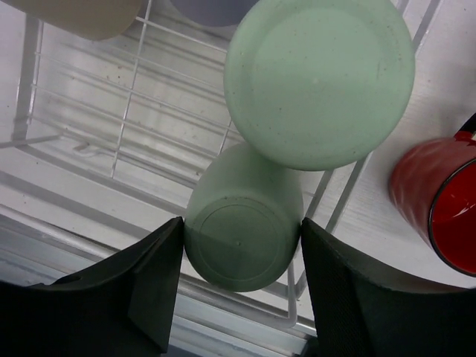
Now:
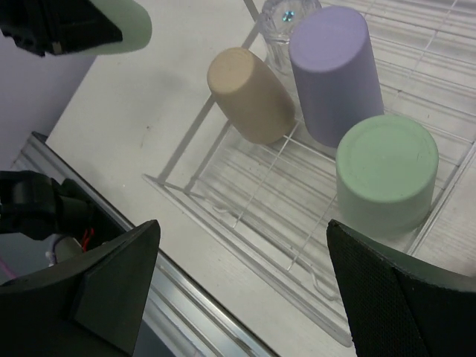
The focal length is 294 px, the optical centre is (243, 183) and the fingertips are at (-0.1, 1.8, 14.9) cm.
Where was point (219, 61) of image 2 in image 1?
out of view
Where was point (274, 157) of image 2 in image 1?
[135, 51]
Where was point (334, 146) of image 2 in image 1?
[227, 24]
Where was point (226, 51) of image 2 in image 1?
out of view
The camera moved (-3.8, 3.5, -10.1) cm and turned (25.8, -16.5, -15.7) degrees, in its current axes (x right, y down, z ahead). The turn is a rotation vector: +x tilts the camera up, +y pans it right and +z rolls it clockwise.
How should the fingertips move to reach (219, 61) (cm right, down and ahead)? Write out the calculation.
Match in image 1: out of view, so can't triangulate
Estimated depth ≈ 29.0 cm
Right of the camera = (x - centre x) × depth / focal length = (219 - 243) × 29.0 / 294 = -2.4 cm
Down from the camera = (y - centre y) × depth / focal length = (61 - 183) × 29.0 / 294 = -12.0 cm
Offset = (right, down, depth) - fingertips = (-2.4, -12.0, 29.0) - (-0.1, 1.8, 14.9) = (-2.3, -13.8, 14.1) cm
Would closing now pinch that exact spot? no
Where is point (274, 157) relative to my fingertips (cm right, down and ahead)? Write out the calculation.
Match in image 1: (135, 51)
Lens distortion: small
With the camera's turn undone = (135, 51) rotated by (-25.8, 16.5, 15.7) degrees = (247, 183)
Shift in x = 247 - 274 = -27 px
Pixels from centre = 247 - 243 = 4 px
Depth = (focal length × move right - pixels from centre × move ahead) / shift = (294 × (-3.8) - 4 × (-10.1)) / (-27) = (-1117.2 - (-40.4)) / (-27) = -1076.8 / (-27) = 39.9 cm
Right of the camera = (x - centre x) × depth / focal length = (274 - 243) × 39.9 / 294 = 4.2 cm
Down from the camera = (y - centre y) × depth / focal length = (157 - 183) × 39.9 / 294 = -3.5 cm
Offset = (right, down, depth) - fingertips = (4.2, -3.5, 39.9) - (-0.1, 1.8, 14.9) = (4.3, -5.3, 25.0) cm
Would closing now pinch that exact spot? no
